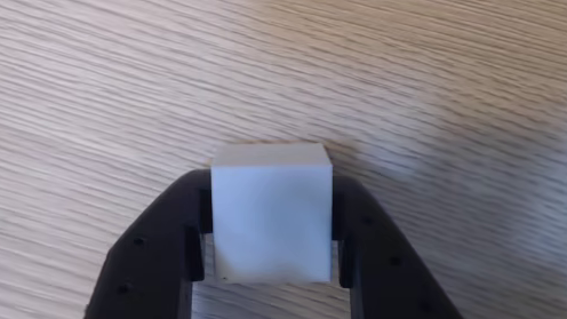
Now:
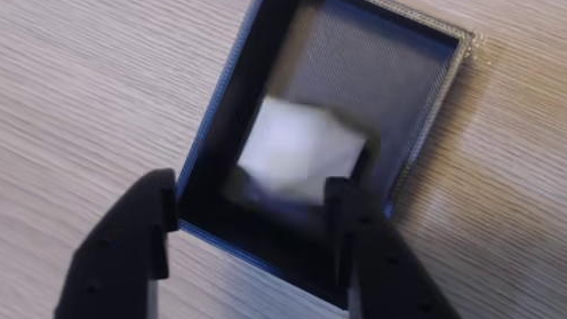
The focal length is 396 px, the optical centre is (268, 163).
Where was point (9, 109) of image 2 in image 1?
out of view
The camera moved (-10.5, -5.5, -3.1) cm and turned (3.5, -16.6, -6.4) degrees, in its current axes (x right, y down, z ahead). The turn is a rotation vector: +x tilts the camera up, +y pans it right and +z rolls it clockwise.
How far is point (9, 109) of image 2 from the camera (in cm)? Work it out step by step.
Same point in image 1: out of view, so can't triangulate
Estimated depth ≈ 17.8 cm
